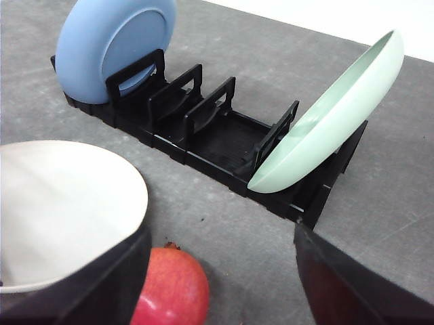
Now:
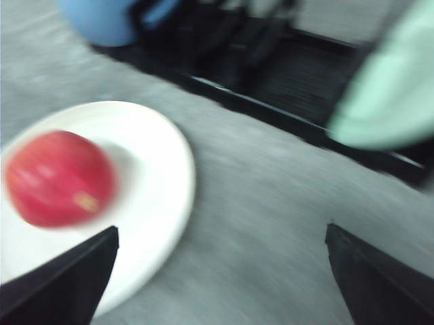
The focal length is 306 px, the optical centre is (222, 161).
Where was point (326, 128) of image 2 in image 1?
[246, 181]
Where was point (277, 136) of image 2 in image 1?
[211, 184]
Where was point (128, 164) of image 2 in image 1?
[87, 196]
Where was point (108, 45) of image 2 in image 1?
[84, 102]
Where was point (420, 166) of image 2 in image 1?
[304, 211]
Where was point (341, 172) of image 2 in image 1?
[253, 214]
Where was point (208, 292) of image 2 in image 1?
hidden
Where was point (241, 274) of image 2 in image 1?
hidden
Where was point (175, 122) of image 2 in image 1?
[134, 166]
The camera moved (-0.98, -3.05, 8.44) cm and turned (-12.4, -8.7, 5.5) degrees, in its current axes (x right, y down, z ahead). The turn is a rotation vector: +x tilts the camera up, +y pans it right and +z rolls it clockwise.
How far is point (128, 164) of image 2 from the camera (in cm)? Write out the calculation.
Match in image 1: (87, 196)
Lens distortion: small
Corrected for the turn = (87, 196) rotated by (12.4, 8.7, -5.5) degrees = (141, 139)
Disparity in y = 139 - 164 = -25 px
Pixels from centre = 139 - 161 = -22 px
Depth = (focal length * move down - pixels from centre * move ahead) / disparity = (306 * (-3.05) - (-22) * 8.44) / (-25) = (-933.3 - (-185.68)) / (-25) = -747.62 / (-25) = 29.9 cm
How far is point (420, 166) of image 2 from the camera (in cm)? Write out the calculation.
Match in image 1: (304, 211)
Lens distortion: small
Corrected for the turn = (304, 211) rotated by (12.4, 8.7, -5.5) degrees = (357, 134)
Disparity in x = 357 - 420 = -63 px
Pixels from centre = 357 - 222 = 135 px
Depth = (focal length * move right - pixels from centre * move ahead) / disparity = (306 * (-0.98) - 135 * 8.44) / (-63) = (-299.88 - 1139.4) / (-63) = -1439.28 / (-63) = 22.8 cm
